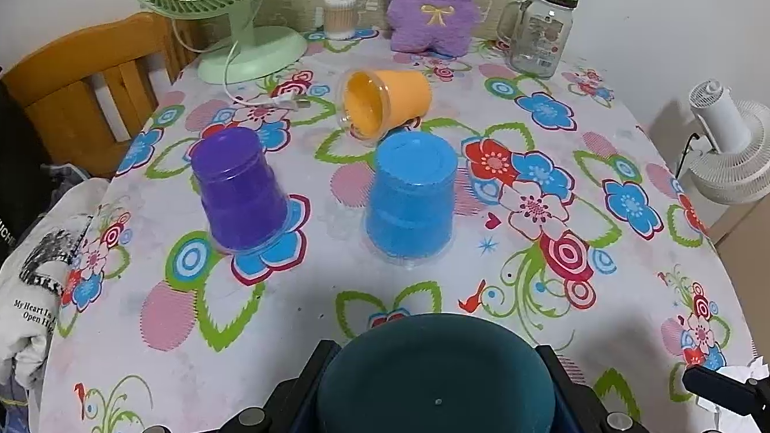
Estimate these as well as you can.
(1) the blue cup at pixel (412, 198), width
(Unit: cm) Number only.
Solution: 5.8
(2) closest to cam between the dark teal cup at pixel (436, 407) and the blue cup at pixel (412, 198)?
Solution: dark teal cup
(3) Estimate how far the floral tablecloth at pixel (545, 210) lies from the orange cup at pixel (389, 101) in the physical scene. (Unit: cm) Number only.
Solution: 17.6
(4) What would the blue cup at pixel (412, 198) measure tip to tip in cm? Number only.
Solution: 9.1
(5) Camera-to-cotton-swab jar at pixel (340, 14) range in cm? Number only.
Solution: 44.2
